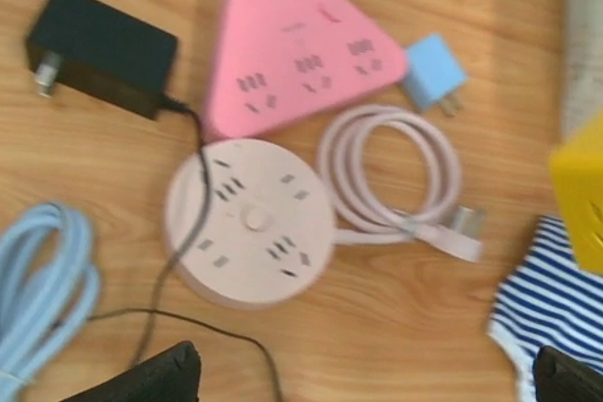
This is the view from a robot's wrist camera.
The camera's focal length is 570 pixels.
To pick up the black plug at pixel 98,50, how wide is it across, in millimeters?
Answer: About 51 millimeters across.
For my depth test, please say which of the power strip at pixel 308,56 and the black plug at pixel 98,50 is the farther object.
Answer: The power strip.
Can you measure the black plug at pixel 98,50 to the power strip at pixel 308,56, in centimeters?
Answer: It's about 12.4 centimeters.
